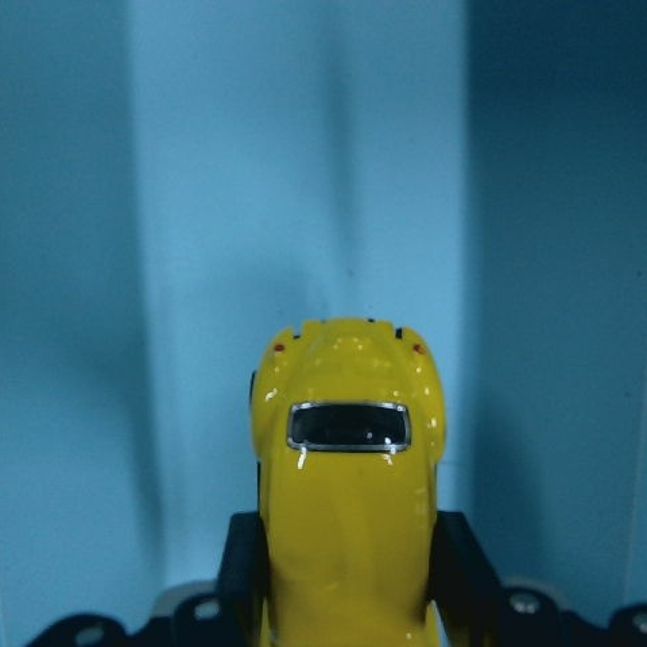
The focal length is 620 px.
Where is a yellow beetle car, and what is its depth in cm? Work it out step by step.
Position in the image: (347, 401)
Edge pixels: (259, 482), (434, 482)
Apparent size = 434 − 259 = 175 px
Real size ≈ 4.1 cm
Distance from the camera = focal length × real size / apparent size = 620 × 4.1 / 175 = 14.5 cm
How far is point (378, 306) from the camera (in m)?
0.20
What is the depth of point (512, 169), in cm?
18.6
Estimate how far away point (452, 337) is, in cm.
19.6
